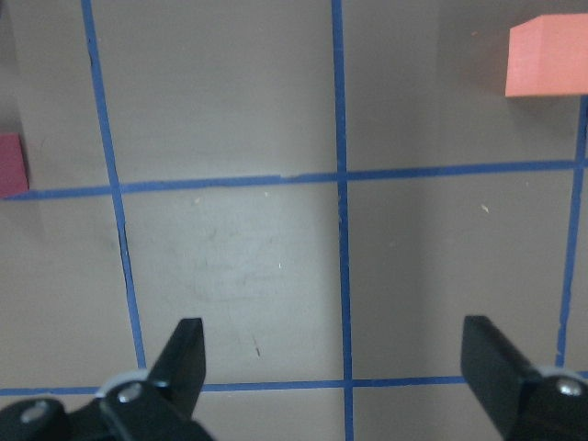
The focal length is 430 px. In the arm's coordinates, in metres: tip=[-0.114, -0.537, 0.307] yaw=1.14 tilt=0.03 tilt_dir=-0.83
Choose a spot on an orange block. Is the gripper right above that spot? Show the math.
Orange block: at (548, 48)
Going straight down, the gripper lands at: (321, 191)
Offset right in the image ≈ 0.188 m
Offset up in the image ≈ 0.127 m
Image right, in the arm's axes = (cos(yaw), sin(yaw)) = (cos(1.14), sin(1.14)) = (0.418, 0.909)
Image up, in the arm's axes = (-sin(yaw), cos(yaw)) = (-0.909, 0.418)
Move = offset right · image right + offset up · image up = 0.188 · (0.418, 0.909) + 0.127 · (-0.909, 0.418) = (-0.037, 0.224) m
Target = tip + move = (-0.114, -0.537) + (-0.037, 0.224) = (-0.151, -0.313) m
Distance to move = √((-0.037)² + 0.224²) = 0.227 m
Lined up (within 0.02 m)? 0.227 ≥ 0.02, so no
